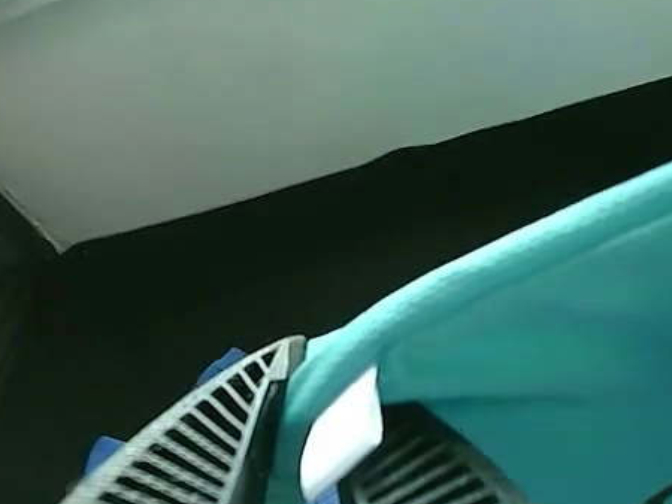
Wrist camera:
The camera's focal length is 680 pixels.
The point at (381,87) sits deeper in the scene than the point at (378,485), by 52 cm.
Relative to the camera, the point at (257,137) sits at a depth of 65 cm.
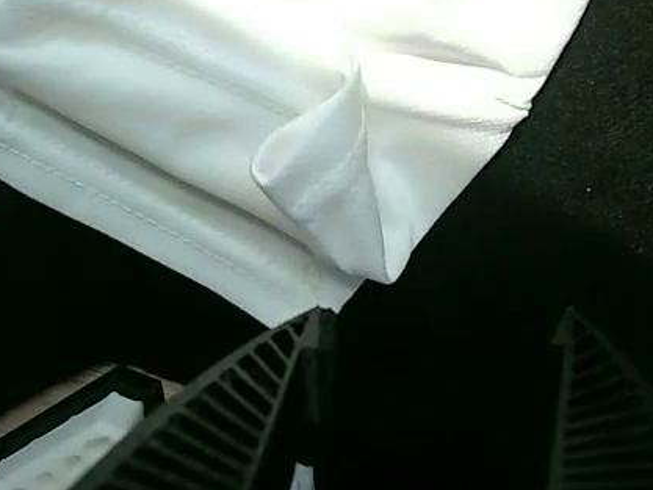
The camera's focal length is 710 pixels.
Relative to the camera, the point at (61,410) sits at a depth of 21 cm.
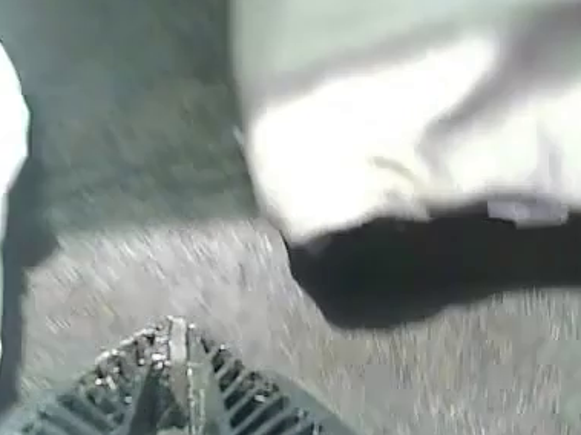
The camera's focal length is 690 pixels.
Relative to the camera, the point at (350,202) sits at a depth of 17 cm.
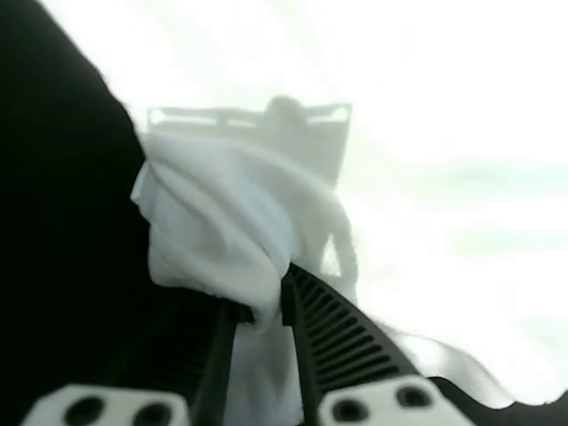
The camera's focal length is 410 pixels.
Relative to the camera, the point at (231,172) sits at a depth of 13 cm.
